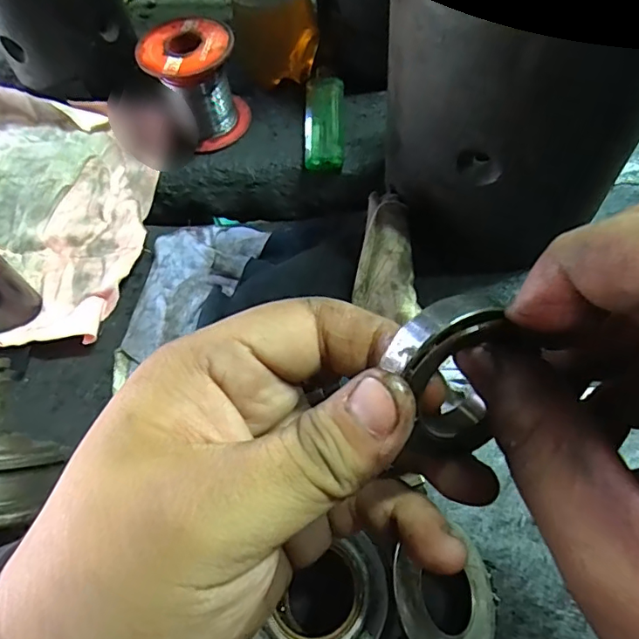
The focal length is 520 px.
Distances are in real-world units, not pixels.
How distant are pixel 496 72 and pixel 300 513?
0.147 metres

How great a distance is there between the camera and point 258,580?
102 mm

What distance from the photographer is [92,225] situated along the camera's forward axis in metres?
0.289

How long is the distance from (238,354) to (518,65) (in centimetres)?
12.6

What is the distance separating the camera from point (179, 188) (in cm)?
31.6

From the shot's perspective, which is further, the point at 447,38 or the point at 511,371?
the point at 447,38

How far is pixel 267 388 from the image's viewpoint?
0.421ft

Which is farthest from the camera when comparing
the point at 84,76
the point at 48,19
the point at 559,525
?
the point at 84,76

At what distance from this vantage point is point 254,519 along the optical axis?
9.8cm

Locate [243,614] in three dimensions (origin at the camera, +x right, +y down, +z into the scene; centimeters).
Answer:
(-1.5, 5.7, 10.1)

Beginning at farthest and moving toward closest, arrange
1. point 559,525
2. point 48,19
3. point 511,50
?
point 48,19 → point 511,50 → point 559,525

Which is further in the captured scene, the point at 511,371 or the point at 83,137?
the point at 83,137

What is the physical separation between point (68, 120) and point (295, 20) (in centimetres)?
15.2

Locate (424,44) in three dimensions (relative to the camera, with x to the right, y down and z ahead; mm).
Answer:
(36, -95, 178)

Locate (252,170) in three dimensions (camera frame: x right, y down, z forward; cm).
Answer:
(-4.0, -8.9, 31.0)

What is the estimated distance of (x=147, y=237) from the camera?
28.2cm

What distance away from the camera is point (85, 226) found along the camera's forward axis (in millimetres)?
288

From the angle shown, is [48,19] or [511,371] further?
[48,19]

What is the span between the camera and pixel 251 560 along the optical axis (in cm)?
9.9

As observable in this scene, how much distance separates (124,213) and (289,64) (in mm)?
139

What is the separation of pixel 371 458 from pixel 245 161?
9.62 inches

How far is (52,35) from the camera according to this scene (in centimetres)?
28.5

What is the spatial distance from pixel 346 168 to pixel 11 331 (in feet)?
0.657
